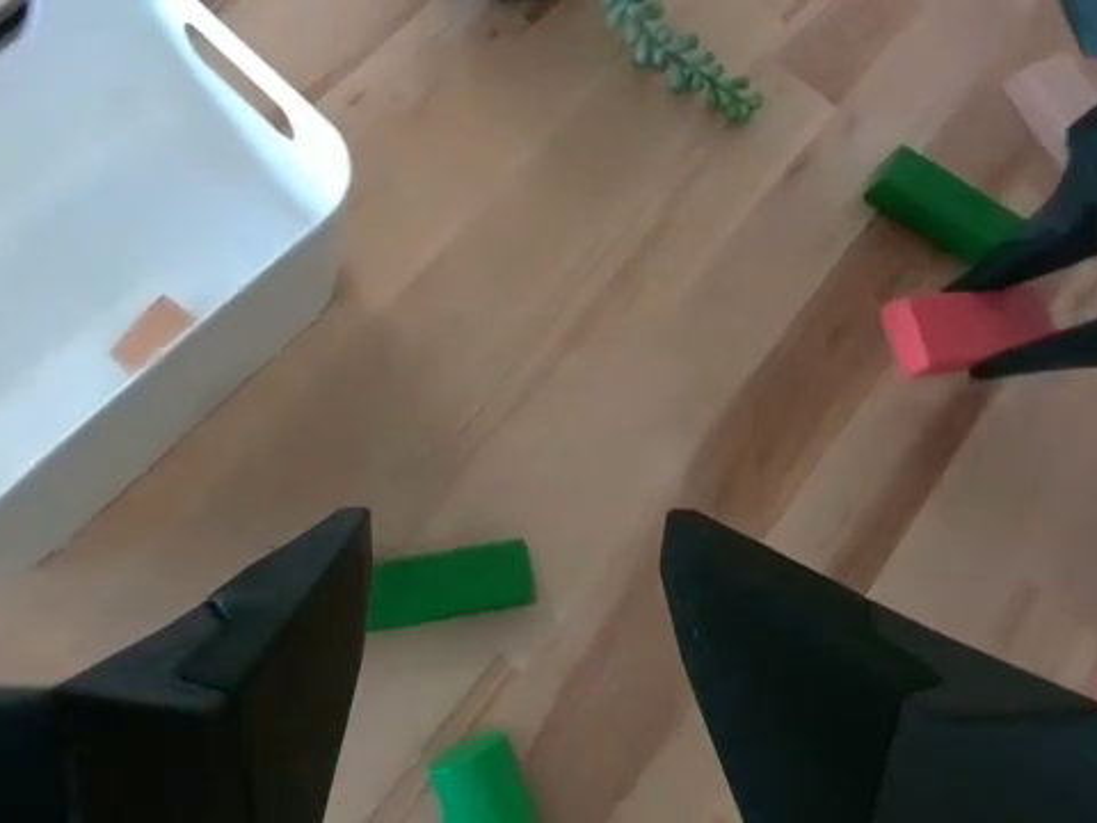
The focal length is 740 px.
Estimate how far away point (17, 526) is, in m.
0.225
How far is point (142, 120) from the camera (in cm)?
31.0
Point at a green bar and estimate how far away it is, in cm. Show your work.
Location: (917, 193)
Edge pixels: (927, 238), (961, 181)
Span in pixels = sqrt((961 - 927)**2 + (238 - 181)**2) = 66 px
Actual span ~ 2.9 cm
Depth = focal length * actual span / span in pixels = 740 * 2.9 / 66 = 32.5 cm
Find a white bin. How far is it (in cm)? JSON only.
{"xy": [83, 193], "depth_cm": 30.4}
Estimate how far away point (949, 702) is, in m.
0.057
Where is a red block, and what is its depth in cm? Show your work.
Location: (947, 330)
Edge pixels: (889, 339), (1050, 319)
Span in pixels = sqrt((1050 - 889)**2 + (339 - 319)**2) = 162 px
Actual span ~ 6.2 cm
Depth = focal length * actual span / span in pixels = 740 * 6.2 / 162 = 28.3 cm
